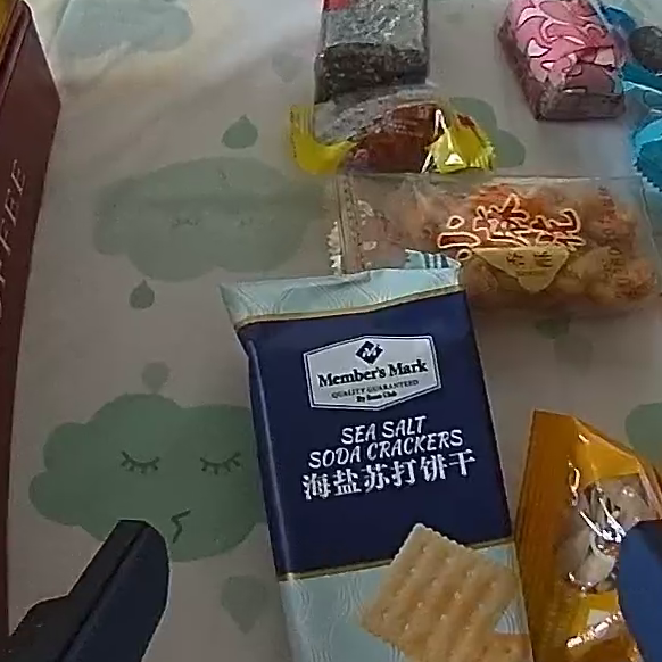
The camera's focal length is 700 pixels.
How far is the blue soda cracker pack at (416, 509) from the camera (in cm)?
15.7
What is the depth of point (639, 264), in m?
0.193
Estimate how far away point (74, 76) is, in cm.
22.0
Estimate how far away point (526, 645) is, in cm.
14.7
